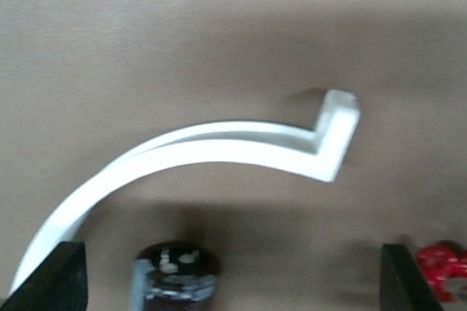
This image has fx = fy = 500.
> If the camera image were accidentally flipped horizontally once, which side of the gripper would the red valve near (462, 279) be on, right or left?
Left.
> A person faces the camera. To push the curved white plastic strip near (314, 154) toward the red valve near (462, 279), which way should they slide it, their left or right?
Left.
